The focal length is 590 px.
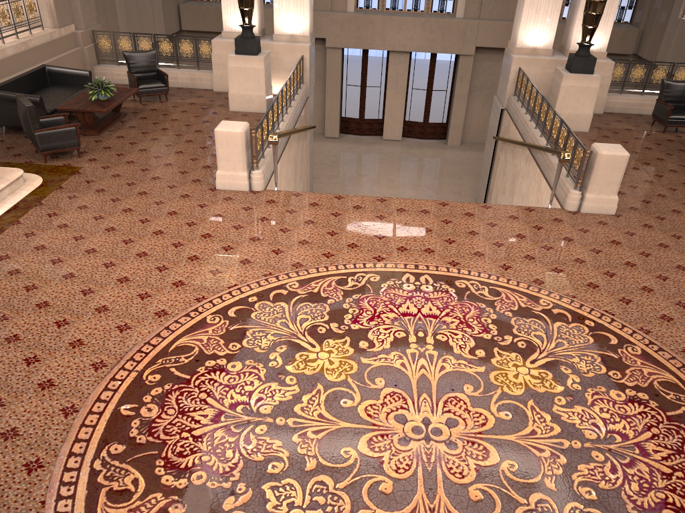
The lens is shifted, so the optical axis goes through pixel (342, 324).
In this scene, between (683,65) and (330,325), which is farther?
(683,65)

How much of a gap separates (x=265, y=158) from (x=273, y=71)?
4501 millimetres

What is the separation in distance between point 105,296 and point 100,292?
0.10m

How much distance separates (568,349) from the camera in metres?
5.31

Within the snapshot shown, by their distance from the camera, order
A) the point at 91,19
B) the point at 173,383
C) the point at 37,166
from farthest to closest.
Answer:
the point at 91,19 > the point at 37,166 > the point at 173,383

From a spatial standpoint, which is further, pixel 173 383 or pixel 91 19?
pixel 91 19

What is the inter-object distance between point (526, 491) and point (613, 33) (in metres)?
17.4

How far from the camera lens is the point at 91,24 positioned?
12188 mm

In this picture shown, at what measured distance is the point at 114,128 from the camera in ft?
32.5

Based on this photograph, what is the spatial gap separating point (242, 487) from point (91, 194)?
17.6ft

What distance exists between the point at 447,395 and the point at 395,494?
1.12 meters

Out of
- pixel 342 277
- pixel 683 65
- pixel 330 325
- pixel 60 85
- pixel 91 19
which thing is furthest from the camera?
pixel 683 65

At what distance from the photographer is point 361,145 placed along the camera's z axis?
61.6ft

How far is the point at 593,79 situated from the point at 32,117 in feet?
29.6

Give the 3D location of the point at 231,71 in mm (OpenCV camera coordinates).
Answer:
(-2007, -4565, 10622)

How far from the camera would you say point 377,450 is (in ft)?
13.9

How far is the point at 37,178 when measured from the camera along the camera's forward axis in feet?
26.4

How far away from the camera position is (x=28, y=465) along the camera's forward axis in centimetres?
398

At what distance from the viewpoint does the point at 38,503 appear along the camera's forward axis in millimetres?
3735

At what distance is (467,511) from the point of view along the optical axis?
151 inches

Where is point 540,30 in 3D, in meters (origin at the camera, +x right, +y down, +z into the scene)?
(3.81, -5.65, 11.32)

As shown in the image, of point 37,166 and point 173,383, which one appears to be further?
point 37,166

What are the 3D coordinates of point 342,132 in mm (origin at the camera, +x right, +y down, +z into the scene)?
(11, -6386, 19628)
